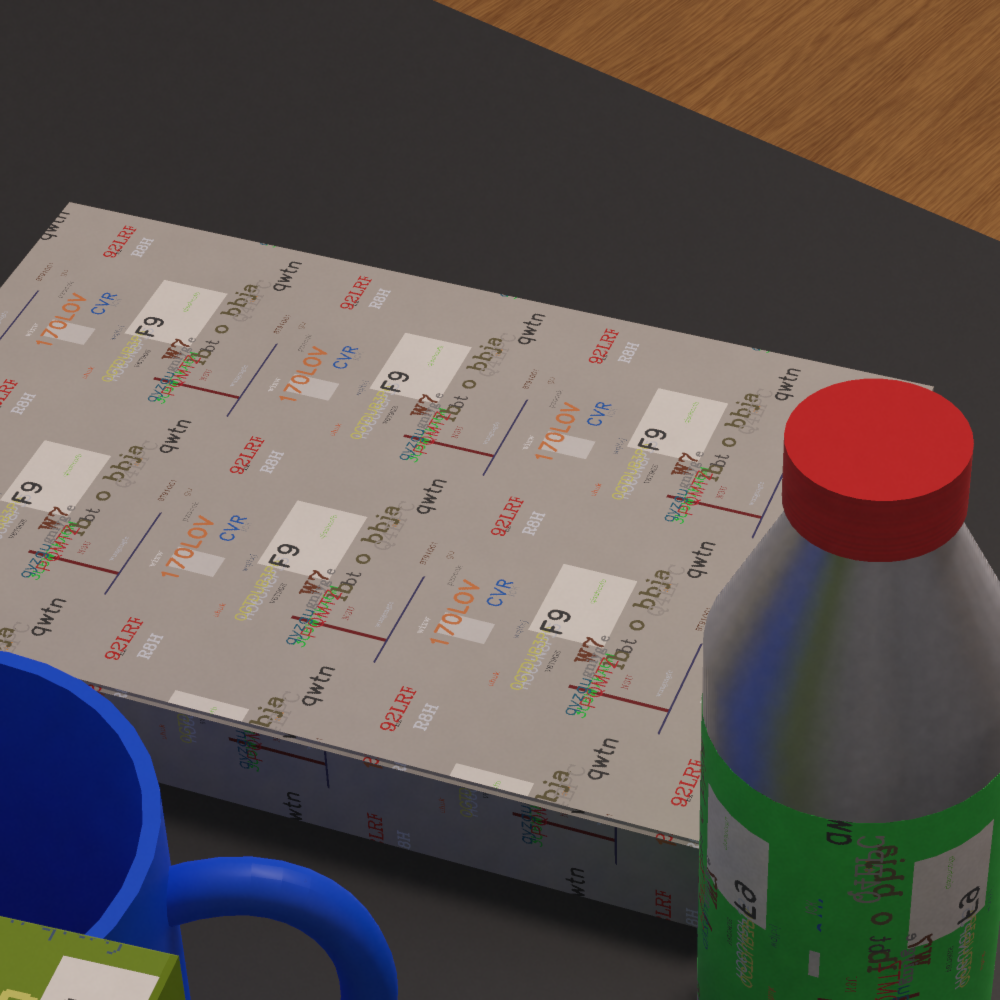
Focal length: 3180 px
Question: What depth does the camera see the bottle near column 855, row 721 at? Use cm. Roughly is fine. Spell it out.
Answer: fifty-one centimetres

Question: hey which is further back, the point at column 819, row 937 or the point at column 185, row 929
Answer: the point at column 185, row 929

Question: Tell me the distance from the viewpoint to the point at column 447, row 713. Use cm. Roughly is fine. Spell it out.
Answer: sixty-four centimetres

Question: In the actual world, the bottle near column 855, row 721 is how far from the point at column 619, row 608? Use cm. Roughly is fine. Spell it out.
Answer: fifteen centimetres

